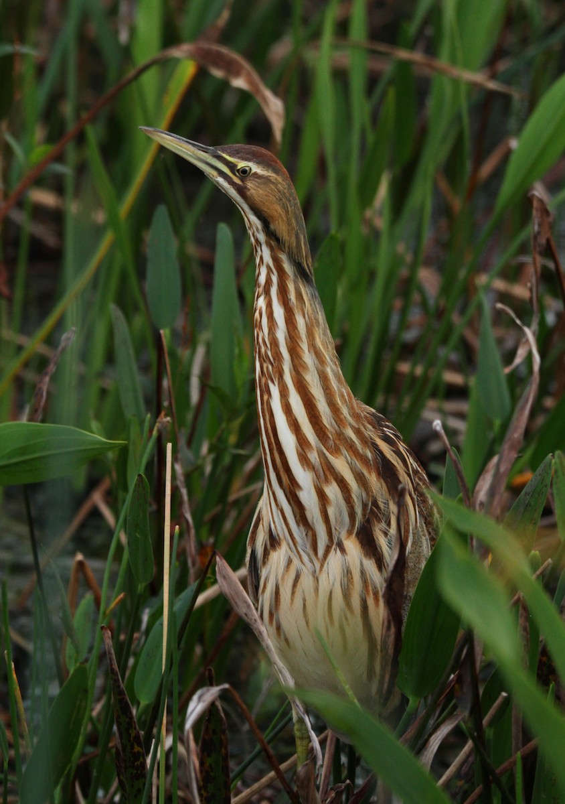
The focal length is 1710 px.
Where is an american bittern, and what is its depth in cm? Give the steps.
Position in the image: (319, 461)
Edge pixels: (251, 148), (375, 711)
Span in the image = √((375 - 251)² + (711 - 148)²) = 576 px
Actual span ≈ 41.9 cm
Distance = focal length × actual span / span in the image = 1710 × 41.9 / 576 = 124.4 cm
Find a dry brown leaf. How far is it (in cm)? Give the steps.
Position in the image: (513, 427)
Edge pixels: (495, 518), (530, 329)
Span in the image = √((530 - 495)² + (518 - 329)²) = 192 px
Actual span ≈ 13.6 cm
Distance = focal length × actual span / span in the image = 1710 × 13.6 / 192 = 121.1 cm
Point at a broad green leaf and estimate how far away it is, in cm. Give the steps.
Position in the image: (224, 315)
Edge pixels: (224, 224), (224, 392)
Span in the image = 392 - 224 = 168 px
Actual span ≈ 14.5 cm
Distance = focal length × actual span / span in the image = 1710 × 14.5 / 168 = 147.6 cm
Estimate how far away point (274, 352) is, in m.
1.219
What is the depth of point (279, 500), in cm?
124.3
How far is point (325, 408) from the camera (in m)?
1.227
